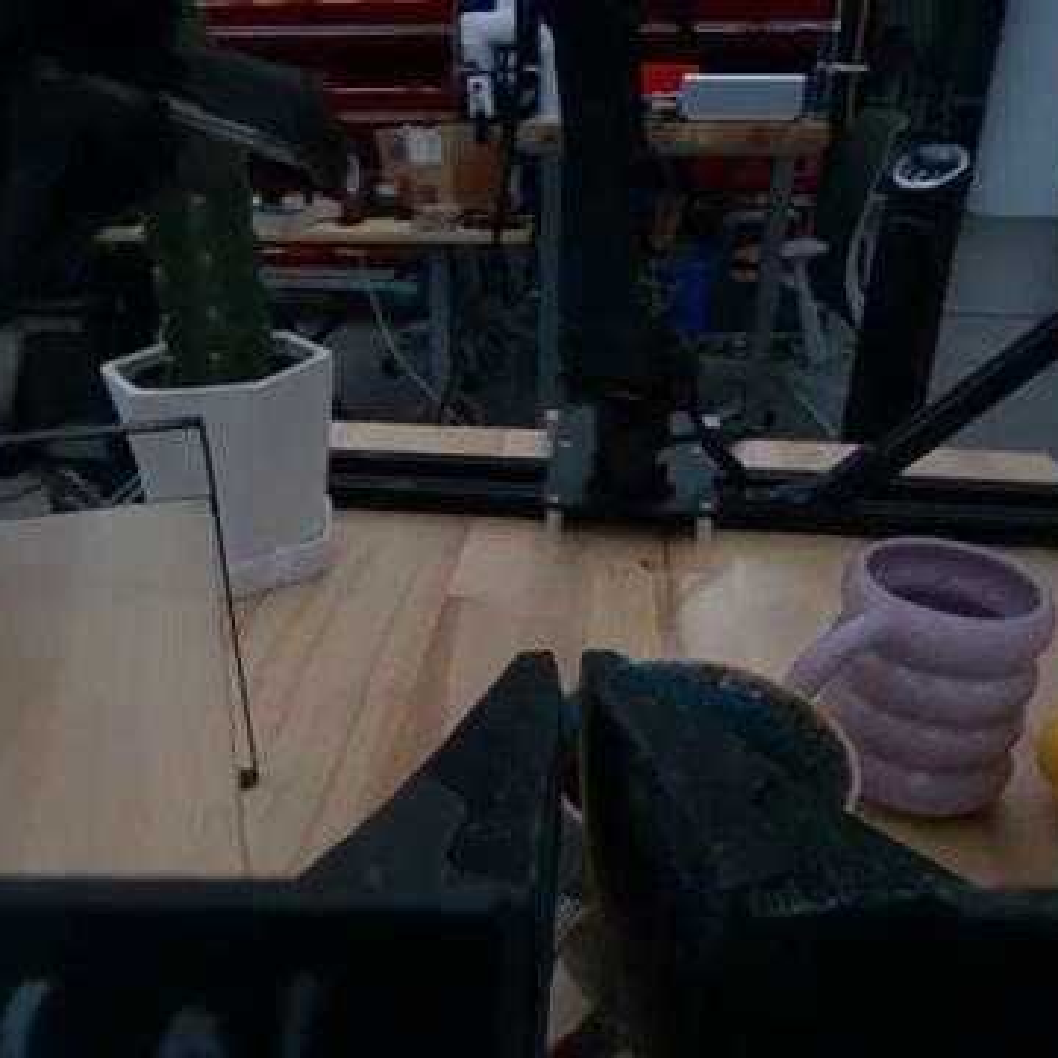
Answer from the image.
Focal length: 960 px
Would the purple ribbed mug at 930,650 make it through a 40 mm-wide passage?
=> nope
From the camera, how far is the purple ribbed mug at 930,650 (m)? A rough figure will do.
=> 0.38 m.
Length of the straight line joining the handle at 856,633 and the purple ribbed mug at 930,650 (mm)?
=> About 29 mm.
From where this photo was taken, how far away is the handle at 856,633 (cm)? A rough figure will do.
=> It's about 39 cm away.
